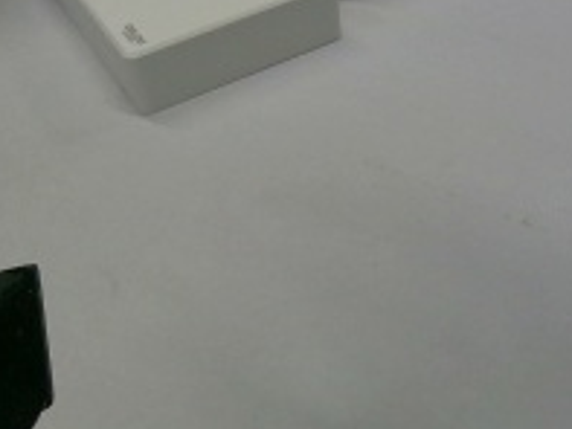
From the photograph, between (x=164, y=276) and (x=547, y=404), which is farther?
(x=164, y=276)

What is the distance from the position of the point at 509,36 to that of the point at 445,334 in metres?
0.139

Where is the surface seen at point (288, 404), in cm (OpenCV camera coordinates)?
(0.1, 4.5, 14.7)

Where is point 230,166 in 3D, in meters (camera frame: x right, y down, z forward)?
(-0.018, -0.015, 0.206)

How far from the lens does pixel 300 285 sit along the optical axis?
6.74 inches

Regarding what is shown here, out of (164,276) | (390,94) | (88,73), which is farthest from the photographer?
(88,73)

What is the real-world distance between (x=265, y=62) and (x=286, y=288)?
0.103m

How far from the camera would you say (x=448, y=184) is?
0.193 meters

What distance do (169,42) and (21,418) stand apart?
0.514 ft

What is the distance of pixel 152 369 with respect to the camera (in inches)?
6.15

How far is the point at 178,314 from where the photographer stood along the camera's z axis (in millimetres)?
167

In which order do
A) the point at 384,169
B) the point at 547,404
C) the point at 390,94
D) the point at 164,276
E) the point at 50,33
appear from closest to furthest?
the point at 547,404, the point at 164,276, the point at 384,169, the point at 390,94, the point at 50,33

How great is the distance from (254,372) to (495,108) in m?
0.125

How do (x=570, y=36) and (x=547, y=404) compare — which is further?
(x=570, y=36)

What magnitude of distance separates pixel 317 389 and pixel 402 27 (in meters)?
0.162

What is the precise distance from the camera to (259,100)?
0.754 feet

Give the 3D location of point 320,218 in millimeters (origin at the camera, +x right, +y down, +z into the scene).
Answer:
(10, 1, 188)

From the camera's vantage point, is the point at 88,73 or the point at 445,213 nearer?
the point at 445,213

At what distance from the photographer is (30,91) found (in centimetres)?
24.5

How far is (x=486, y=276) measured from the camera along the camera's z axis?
16.8cm

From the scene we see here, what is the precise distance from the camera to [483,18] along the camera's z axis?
0.255 meters

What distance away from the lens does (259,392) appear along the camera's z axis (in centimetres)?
15.0

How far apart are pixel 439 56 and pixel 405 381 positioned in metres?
0.136
